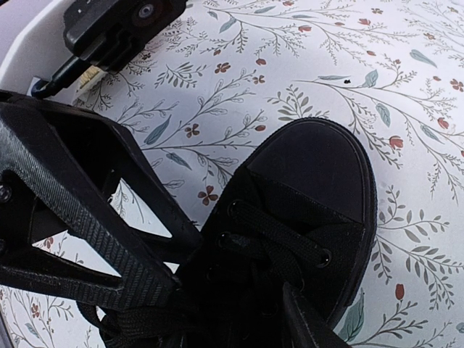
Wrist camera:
Which way does the shoe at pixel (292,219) need to move relative to the camera to reach the floral cloth at pixel (241,68), farther or closer?
a: farther b: closer
a
Should the shoe go down or up in the frame in order to reach the floral cloth at pixel (241,68)?
a: up b: down
a
Is the shoe right or left of the gripper's fingertips from this viewpoint?
a: left b: right
b
